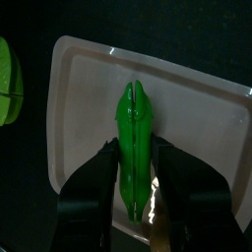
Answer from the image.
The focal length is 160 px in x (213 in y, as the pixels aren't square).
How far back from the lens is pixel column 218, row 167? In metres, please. 0.145 metres.
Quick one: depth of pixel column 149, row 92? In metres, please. 0.152 metres.
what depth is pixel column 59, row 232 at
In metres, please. 0.068 metres.
